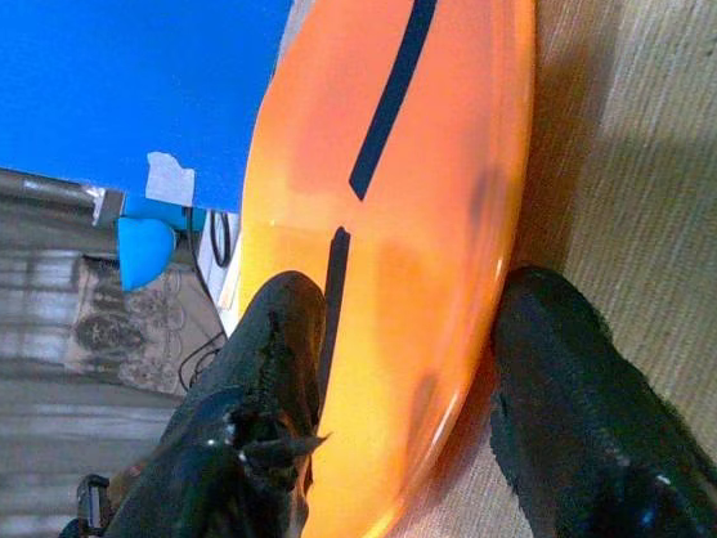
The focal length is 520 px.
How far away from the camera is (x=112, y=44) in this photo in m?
0.313

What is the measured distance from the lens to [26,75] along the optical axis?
1.003 ft

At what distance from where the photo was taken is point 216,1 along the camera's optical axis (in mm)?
321

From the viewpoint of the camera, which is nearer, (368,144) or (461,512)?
(461,512)

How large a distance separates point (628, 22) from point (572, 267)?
0.144 ft

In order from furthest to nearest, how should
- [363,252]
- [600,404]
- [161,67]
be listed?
[161,67]
[363,252]
[600,404]

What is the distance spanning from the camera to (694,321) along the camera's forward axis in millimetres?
73

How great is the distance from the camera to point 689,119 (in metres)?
0.079

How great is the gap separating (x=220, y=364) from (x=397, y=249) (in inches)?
3.05

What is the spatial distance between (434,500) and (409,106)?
0.103m

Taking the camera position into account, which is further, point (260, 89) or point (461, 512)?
point (260, 89)

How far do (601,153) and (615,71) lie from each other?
0.015m

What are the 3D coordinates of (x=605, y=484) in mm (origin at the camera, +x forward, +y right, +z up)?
(62, 29, -25)

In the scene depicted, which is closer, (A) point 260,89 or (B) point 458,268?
(B) point 458,268

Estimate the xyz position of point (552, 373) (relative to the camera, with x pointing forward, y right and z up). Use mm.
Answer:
(74, 28, -15)

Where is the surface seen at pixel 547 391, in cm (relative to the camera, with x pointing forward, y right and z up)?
(7.4, 2.7, -1.7)

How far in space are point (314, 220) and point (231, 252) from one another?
0.187m

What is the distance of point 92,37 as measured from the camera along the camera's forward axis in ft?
1.012

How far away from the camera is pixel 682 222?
0.077 meters

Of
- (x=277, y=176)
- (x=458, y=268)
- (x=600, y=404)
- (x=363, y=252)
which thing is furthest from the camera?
(x=277, y=176)

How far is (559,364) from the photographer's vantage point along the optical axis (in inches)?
2.92

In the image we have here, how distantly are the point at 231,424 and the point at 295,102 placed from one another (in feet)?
0.705

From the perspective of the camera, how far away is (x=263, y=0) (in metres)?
0.329
